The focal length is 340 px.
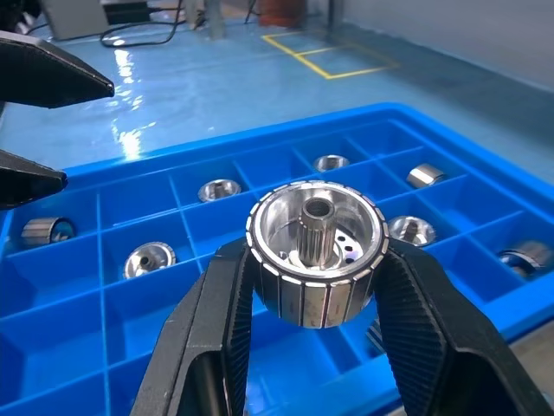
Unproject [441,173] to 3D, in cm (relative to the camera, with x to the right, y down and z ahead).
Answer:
(13.1, -2.6, 26.5)

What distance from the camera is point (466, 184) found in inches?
10.07

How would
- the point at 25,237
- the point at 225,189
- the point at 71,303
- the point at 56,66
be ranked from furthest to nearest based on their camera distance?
the point at 225,189 > the point at 25,237 > the point at 71,303 > the point at 56,66

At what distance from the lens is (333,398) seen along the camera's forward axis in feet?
0.42

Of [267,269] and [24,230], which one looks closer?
[267,269]

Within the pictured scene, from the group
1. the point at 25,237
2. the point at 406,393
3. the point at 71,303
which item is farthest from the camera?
the point at 25,237

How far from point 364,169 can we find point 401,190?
0.04 metres

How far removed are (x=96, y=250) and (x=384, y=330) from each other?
0.20m

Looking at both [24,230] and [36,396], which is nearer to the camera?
[36,396]

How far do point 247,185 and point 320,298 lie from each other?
20.6cm

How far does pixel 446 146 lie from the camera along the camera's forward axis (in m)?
0.27

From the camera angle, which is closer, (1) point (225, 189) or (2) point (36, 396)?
(2) point (36, 396)

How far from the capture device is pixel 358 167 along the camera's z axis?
28.2 centimetres

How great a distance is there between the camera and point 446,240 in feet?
0.68

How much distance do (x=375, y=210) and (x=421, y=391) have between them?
1.67 inches

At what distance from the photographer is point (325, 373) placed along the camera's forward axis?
18.3 cm

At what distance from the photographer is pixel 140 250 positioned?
0.751 ft

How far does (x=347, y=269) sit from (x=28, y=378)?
198 millimetres

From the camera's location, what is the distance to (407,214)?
0.25 metres

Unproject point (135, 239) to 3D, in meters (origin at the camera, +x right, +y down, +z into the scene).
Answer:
(-0.094, 0.022, 0.233)

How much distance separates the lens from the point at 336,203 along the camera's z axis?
0.316 ft

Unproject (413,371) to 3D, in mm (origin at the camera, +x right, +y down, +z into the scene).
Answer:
(28, 33, 69)

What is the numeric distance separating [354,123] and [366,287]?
25.4cm
